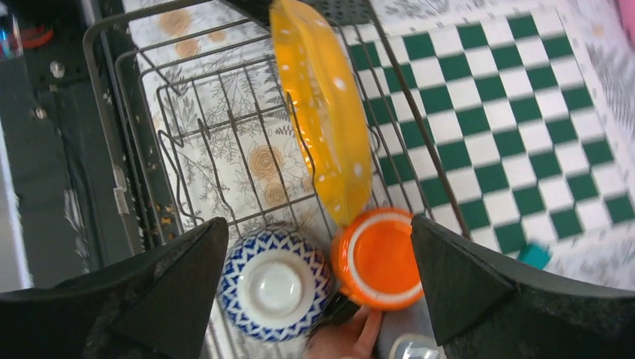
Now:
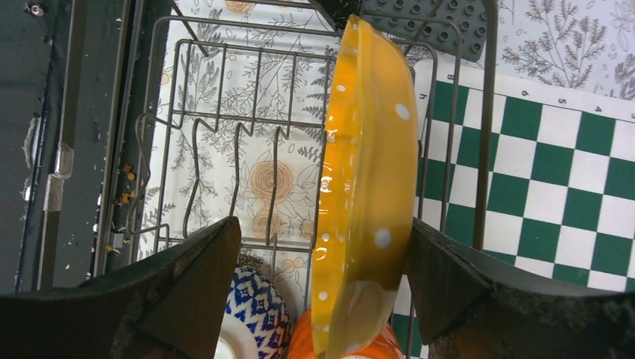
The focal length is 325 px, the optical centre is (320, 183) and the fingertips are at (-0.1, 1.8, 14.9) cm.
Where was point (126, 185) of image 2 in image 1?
[156, 215]
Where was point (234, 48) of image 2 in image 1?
[198, 78]
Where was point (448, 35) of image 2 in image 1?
[342, 12]
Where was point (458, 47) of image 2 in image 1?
[352, 18]
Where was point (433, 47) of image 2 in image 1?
[336, 24]
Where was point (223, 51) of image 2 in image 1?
[191, 86]
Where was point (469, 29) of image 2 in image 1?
[355, 3]
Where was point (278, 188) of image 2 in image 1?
[273, 164]
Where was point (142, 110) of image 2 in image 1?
[147, 155]
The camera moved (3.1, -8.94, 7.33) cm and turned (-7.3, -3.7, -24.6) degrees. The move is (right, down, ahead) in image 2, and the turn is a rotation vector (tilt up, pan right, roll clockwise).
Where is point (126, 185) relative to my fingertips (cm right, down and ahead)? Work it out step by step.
Same point in image 1: (156, 215)
Lens distortion: small
With the camera's turn undone = (156, 215) rotated by (7.3, 3.7, 24.6) degrees = (190, 109)
Parallax in y = 109 - 185 = -76 px
Pixels from centre = 109 - 183 = -74 px
Depth = (focal length * move down - pixels from centre * move ahead) / parallax = (325 * (-8.94) - (-74) * 7.33) / (-76) = (-2905.5 - (-542.42)) / (-76) = -2363.08 / (-76) = 31.1 cm
Right of the camera: about -18.7 cm
Down from the camera: about 0.2 cm
From the fingertips = (right, down, depth) - fingertips = (-18.7, 0.2, 31.1) - (-0.1, 1.8, 14.9) = (-18.6, -1.6, 16.2) cm
Between the fingers? no
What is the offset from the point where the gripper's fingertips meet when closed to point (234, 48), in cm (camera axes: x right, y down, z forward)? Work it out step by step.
Same point in image 1: (198, 78)
Lens distortion: small
With the camera's turn undone = (198, 78) rotated by (7.3, 3.7, 24.6) degrees = (280, -6)
Parallax in y = -6 - 48 = -54 px
Pixels from centre = -6 - 183 = -189 px
Depth = (focal length * move down - pixels from centre * move ahead) / parallax = (325 * (-8.94) - (-189) * 7.33) / (-54) = (-2905.5 - (-1385.37)) / (-54) = -1520.13 / (-54) = 28.2 cm
Right of the camera = (x - centre x) * depth / focal length = (234 - 320) * 28.2 / 325 = -7.5 cm
Down from the camera = (y - centre y) * depth / focal length = (48 - 183) * 28.2 / 325 = -11.7 cm
From the fingertips = (right, down, depth) - fingertips = (-7.5, -11.7, 28.2) - (-0.1, 1.8, 14.9) = (-7.4, -13.5, 13.3) cm
Between the fingers? no
